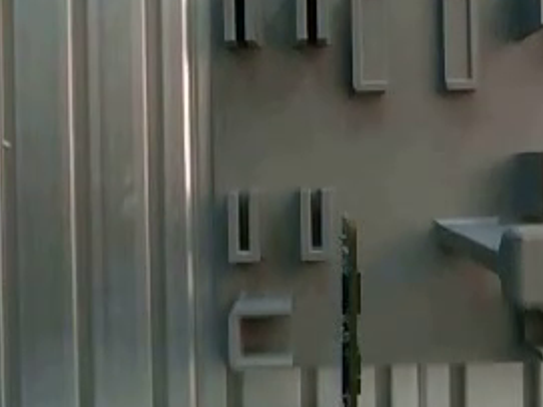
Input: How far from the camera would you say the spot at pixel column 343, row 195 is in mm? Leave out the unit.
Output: 415
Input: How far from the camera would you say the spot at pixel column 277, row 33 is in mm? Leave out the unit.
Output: 411
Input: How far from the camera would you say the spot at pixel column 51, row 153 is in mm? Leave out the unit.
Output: 424
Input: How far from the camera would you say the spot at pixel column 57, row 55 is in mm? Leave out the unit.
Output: 421
